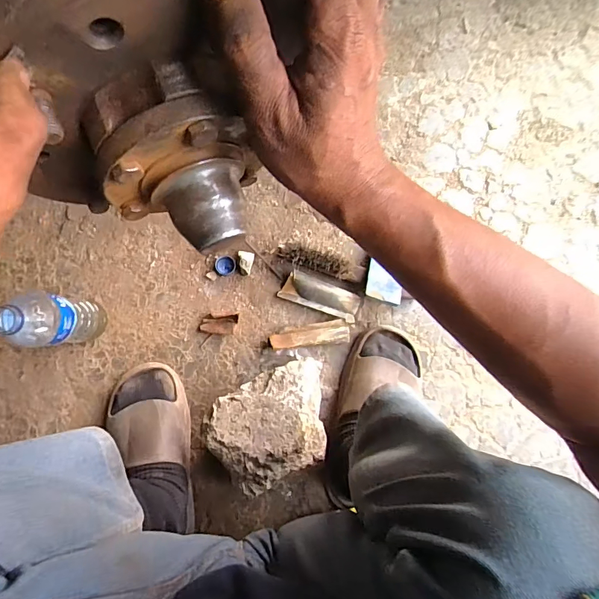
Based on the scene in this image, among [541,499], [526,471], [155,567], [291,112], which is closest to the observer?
[291,112]

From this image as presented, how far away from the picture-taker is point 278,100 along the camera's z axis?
7.50 inches

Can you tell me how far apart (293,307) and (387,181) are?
0.450 m

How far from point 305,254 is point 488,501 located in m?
0.461

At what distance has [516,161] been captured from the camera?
705 millimetres

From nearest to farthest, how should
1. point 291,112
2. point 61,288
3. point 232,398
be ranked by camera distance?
point 291,112, point 232,398, point 61,288

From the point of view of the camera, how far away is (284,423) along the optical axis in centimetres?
55.3

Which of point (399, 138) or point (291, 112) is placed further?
point (399, 138)

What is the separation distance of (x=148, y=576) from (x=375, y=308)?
0.476m

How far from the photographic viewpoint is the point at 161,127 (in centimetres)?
20.7

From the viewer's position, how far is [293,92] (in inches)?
7.64

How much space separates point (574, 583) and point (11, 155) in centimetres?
28.9

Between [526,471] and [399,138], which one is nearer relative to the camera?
[526,471]

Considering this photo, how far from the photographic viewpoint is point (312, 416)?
0.573 metres

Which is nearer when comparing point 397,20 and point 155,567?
point 155,567

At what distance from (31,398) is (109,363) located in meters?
0.130

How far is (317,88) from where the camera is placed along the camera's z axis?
190mm

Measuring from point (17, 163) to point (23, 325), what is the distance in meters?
0.338

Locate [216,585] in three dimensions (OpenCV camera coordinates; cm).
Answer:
(-7.4, 25.0, 34.9)

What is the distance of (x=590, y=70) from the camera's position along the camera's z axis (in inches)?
28.46

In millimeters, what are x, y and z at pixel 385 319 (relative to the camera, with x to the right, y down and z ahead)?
(141, 33, 685)

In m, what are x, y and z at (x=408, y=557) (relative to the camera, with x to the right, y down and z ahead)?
(0.060, 0.144, 0.228)

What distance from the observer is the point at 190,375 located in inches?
25.33
